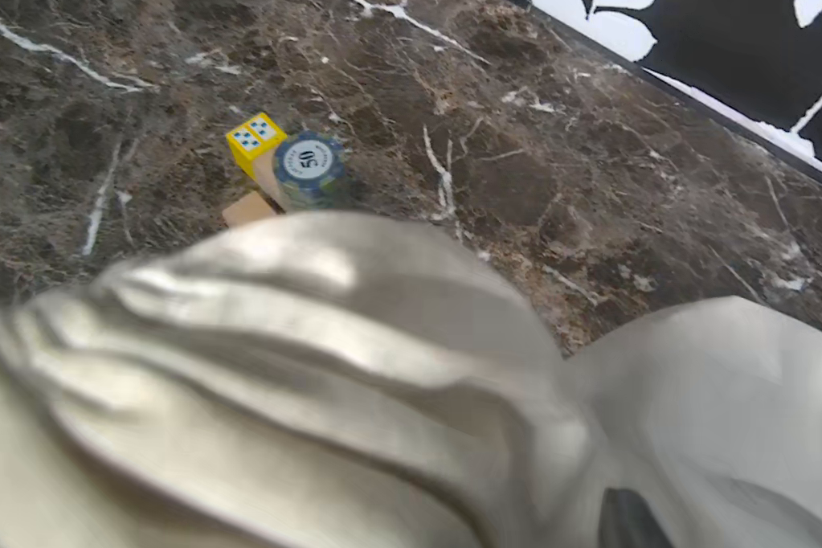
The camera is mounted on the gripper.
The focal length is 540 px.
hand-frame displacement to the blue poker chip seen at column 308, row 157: 0.11m to the left, 0.03m down, 0.22m forward.
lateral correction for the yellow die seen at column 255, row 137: Left.
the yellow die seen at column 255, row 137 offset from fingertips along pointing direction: 0.27m.
